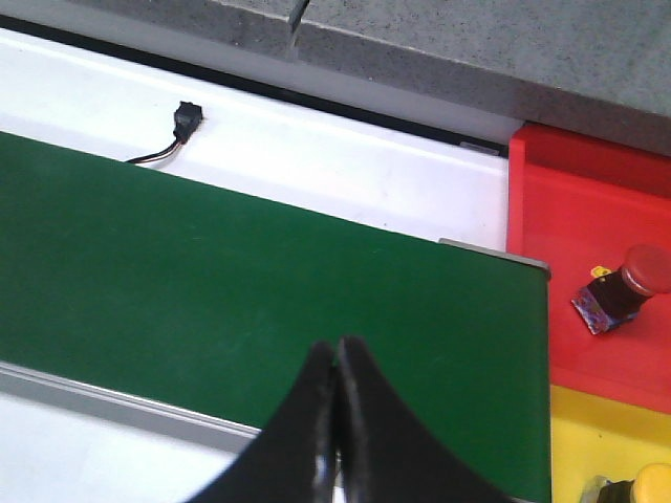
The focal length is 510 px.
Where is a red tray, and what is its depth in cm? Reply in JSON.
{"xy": [590, 198], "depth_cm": 48.7}
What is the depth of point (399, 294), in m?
0.325
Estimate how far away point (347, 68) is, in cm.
45.6
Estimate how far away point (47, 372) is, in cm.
27.3
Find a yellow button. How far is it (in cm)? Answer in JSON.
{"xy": [648, 486], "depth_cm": 27.2}
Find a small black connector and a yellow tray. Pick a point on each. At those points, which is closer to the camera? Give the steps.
Small black connector: pixel (190, 114), depth ≈ 47.1 cm
Yellow tray: pixel (604, 437), depth ≈ 35.8 cm
Depths: 35.8 < 47.1
Closer: yellow tray
